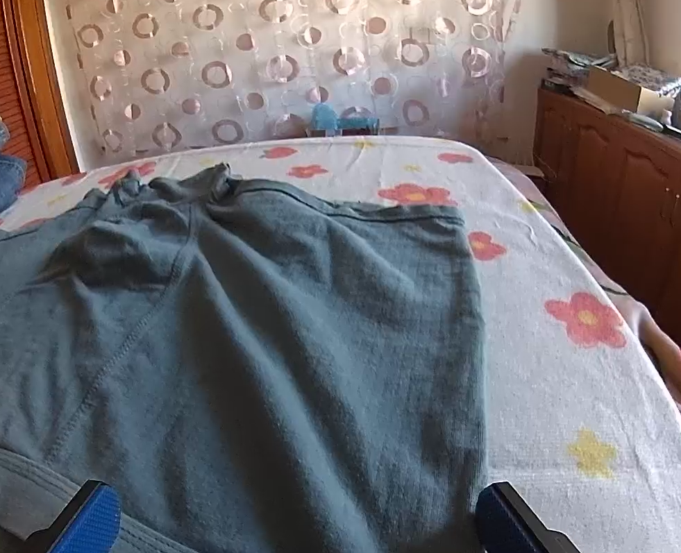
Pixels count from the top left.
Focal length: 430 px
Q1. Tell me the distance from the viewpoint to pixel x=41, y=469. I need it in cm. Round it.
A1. 13 cm

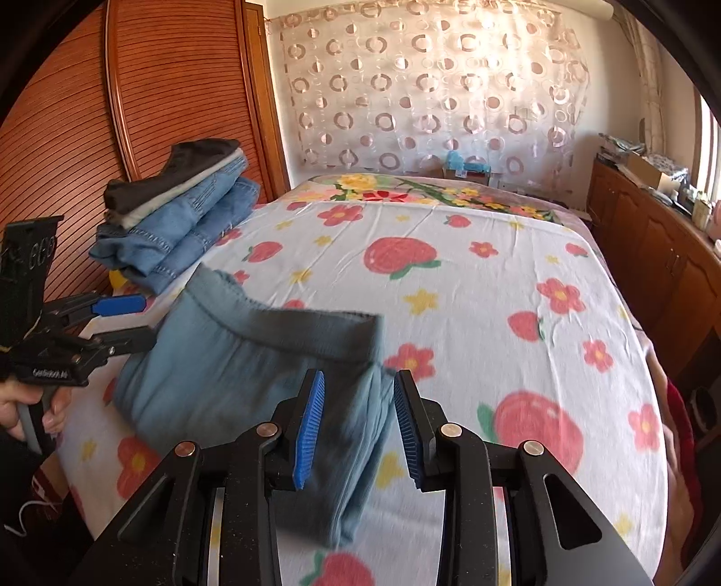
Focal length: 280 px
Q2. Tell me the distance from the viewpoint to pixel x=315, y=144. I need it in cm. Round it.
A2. 196 cm

